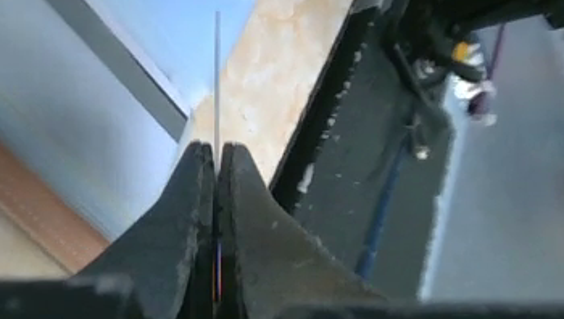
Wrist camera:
more distant: point (103, 120) or point (271, 224)	Point (103, 120)
more distant: point (99, 150) or point (334, 65)	Point (334, 65)
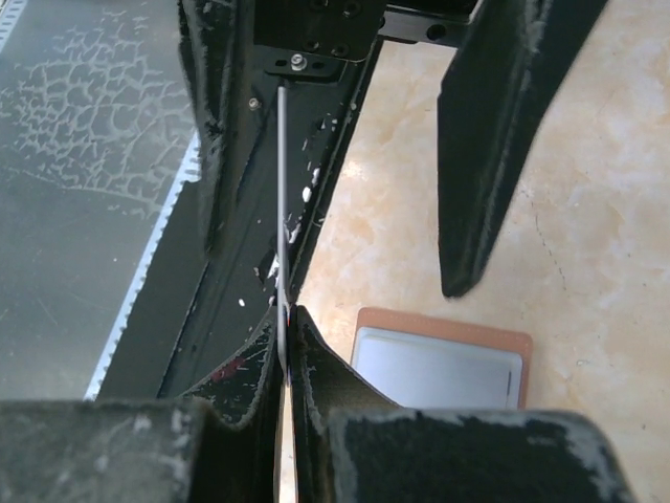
more distant: point (372, 122) or point (489, 272)	Point (372, 122)
more distant: point (575, 347) or point (667, 36)	Point (667, 36)
